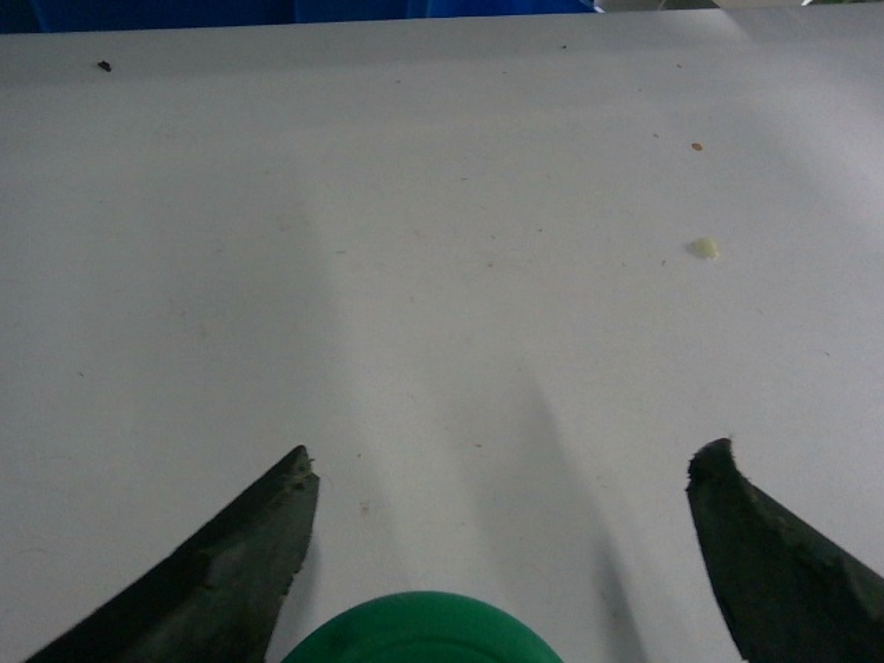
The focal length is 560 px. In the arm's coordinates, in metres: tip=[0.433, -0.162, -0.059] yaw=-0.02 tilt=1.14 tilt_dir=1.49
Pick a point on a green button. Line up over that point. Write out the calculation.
Green button: pixel (421, 629)
Where the gripper would land: (464, 530)
Gap right in the image: about -0.013 m
Gap up in the image: about -0.028 m
Image right, in the arm's axes = (cos(yaw), sin(yaw)) = (cos(-0.02), sin(-0.02)) = (1.000, -0.020)
Image up, in the arm's axes = (-sin(yaw), cos(yaw)) = (0.020, 1.000)
Move = gap right * image right + gap up * image up = -0.013 * (1.000, -0.020) + (-0.028) * (0.020, 1.000) = (-0.014, -0.028) m
Target = tip + move = (0.433, -0.162) + (-0.014, -0.028) = (0.419, -0.190) m
Length of the move = sqrt((-0.014)^2 + (-0.028)^2) = 0.031 m
Already lined up (within 0.02 m)? 0.031 >= 0.02, so no
